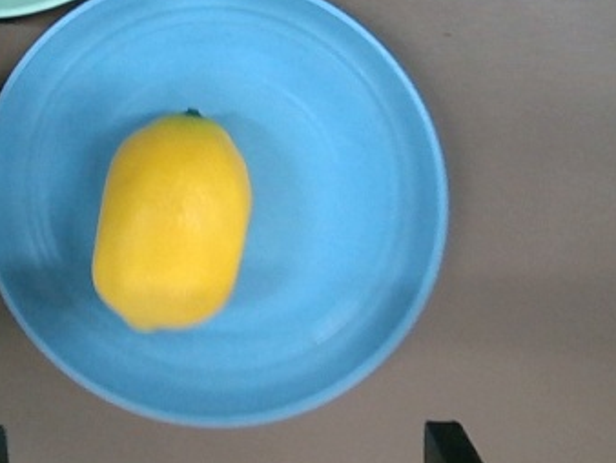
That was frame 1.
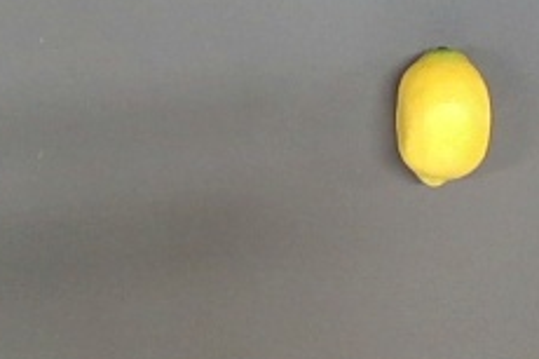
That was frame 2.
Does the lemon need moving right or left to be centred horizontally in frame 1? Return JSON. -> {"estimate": "right"}
